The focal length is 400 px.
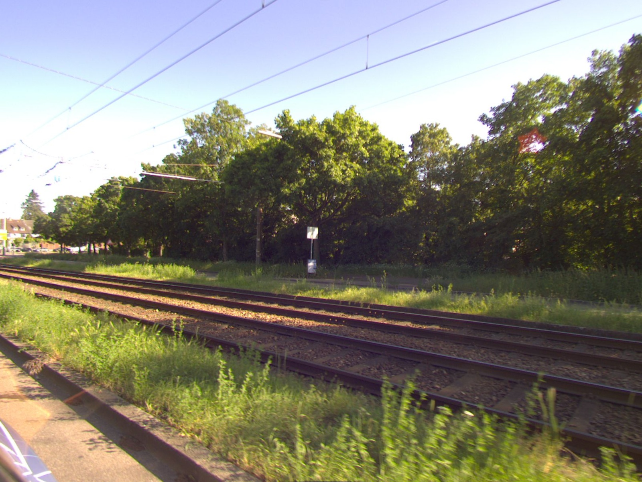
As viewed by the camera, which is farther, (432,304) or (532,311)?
(432,304)

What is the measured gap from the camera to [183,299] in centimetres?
1302

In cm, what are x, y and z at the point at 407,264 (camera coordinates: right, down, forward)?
(594, 154, 2728)

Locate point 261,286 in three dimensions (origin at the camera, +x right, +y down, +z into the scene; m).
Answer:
(-2.19, 1.63, 14.65)

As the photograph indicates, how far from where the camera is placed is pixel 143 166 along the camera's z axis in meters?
48.8

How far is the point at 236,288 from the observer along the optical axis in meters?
15.2

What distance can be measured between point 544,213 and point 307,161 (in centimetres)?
1490

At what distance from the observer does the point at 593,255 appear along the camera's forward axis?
19.9 metres

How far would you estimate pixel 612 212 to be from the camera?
1851 cm

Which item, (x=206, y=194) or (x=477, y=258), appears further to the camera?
(x=206, y=194)

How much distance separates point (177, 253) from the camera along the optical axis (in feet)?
159

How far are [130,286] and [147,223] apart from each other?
31.2 meters

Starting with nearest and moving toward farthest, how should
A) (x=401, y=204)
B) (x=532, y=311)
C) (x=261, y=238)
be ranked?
1. (x=532, y=311)
2. (x=401, y=204)
3. (x=261, y=238)

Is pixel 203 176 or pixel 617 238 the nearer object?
pixel 617 238

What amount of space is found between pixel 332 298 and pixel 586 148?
48.8 ft

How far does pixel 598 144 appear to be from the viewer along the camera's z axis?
707 inches

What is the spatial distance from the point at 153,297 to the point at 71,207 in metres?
76.8

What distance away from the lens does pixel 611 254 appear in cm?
1966

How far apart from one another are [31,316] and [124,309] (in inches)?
167

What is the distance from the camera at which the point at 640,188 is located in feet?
54.6

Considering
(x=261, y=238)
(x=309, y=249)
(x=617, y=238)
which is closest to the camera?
(x=617, y=238)

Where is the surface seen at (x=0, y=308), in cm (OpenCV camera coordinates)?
(-562, 115, 711)

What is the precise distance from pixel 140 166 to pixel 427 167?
35283 mm
